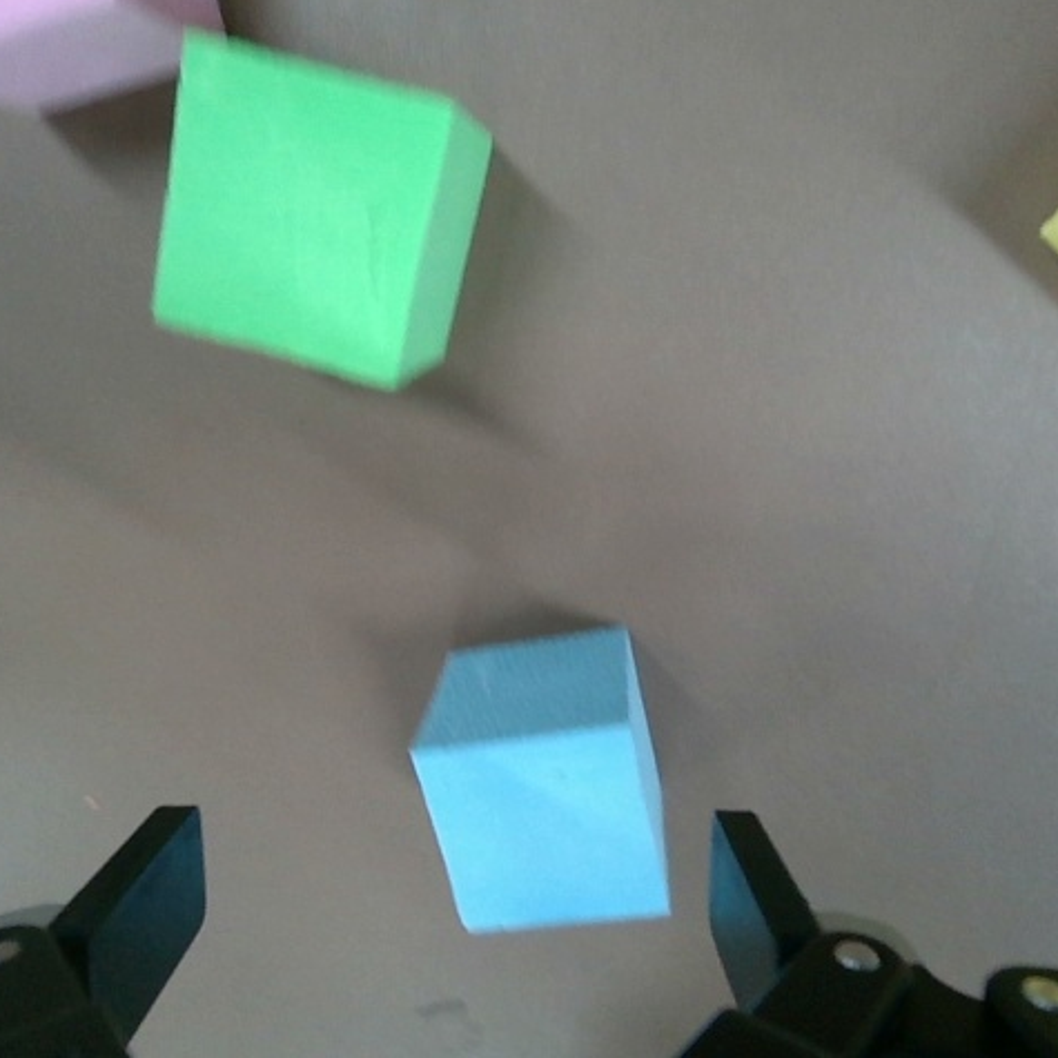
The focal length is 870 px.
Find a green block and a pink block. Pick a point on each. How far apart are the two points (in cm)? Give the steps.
Green block: pixel (317, 219), depth ≈ 18.8 cm
Pink block: pixel (12, 36), depth ≈ 18.6 cm
Difference in the image plane ≈ 7.7 cm
Depth difference = 18.8 - 18.6 = 0.2 cm
Distance = √(difference in the image plane² + depth difference²) = √(7.7² + 0.2²) = 7.7 cm
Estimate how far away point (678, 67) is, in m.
0.22
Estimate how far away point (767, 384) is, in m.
0.25
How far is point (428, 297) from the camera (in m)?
0.21
